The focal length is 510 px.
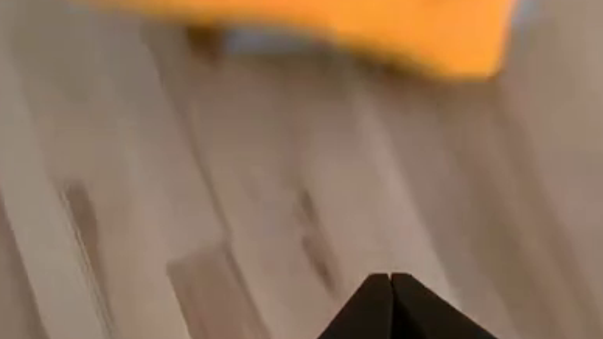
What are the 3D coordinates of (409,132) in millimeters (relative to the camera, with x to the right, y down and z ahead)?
(49, -16, 227)

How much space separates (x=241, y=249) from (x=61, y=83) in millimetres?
145

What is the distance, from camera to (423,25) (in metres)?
0.202

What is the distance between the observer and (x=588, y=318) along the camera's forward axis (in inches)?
7.64

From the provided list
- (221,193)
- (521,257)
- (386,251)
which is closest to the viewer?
(521,257)

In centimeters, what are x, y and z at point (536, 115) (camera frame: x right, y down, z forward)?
(10.0, -2.3, 20.7)

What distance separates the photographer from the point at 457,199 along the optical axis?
8.54 inches

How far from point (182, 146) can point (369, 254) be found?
112mm

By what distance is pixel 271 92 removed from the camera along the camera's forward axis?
25.3 cm

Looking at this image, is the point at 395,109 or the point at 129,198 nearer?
the point at 395,109

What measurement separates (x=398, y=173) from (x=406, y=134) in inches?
0.70

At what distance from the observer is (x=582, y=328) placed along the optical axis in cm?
19.5

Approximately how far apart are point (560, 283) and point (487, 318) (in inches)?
1.33

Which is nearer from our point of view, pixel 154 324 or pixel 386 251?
pixel 386 251

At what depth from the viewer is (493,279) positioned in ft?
0.685

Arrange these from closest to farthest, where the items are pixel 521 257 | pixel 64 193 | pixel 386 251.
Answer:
pixel 521 257, pixel 386 251, pixel 64 193

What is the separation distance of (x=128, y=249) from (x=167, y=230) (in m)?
0.027

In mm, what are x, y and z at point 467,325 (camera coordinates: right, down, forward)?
(26, 24, 76)

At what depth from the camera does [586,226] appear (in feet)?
0.646

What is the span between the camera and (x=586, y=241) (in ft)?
0.645

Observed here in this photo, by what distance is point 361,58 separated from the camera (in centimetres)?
23.8

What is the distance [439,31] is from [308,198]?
9.5 cm

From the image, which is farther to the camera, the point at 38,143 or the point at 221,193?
the point at 38,143
